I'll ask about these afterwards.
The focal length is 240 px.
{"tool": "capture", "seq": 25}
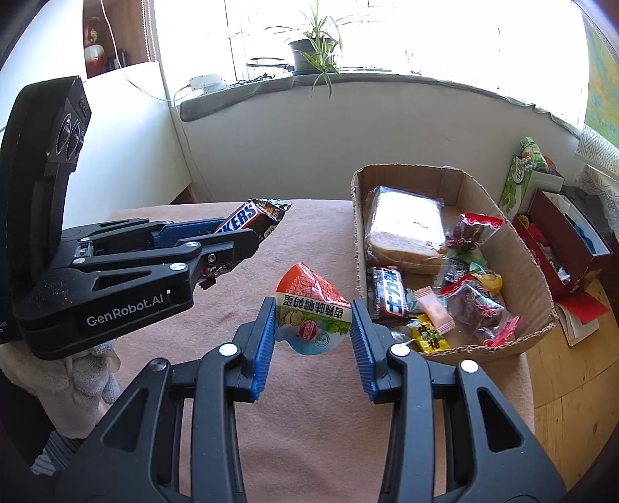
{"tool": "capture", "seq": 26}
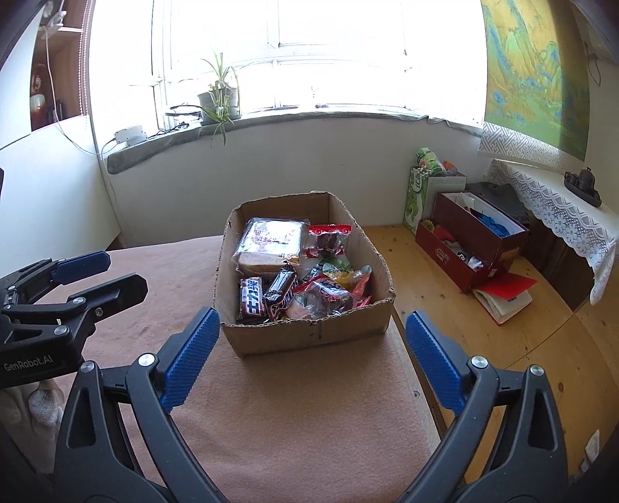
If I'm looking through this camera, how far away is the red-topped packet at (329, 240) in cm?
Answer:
31.4 cm.
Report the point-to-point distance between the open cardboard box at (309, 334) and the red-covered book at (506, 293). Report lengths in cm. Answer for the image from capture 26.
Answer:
61.7 cm.
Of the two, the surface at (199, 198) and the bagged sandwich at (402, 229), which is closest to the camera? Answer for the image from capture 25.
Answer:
The bagged sandwich at (402, 229).
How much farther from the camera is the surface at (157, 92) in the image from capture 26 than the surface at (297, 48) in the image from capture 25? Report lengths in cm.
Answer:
52.0 cm.
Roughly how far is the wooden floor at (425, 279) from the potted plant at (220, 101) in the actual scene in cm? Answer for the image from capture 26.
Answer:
77.3 cm.
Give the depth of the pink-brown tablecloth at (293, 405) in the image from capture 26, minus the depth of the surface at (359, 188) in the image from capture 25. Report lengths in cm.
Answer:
-13.2 cm.
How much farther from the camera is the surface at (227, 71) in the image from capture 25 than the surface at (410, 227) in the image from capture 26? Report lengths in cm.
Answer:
17.5 cm.
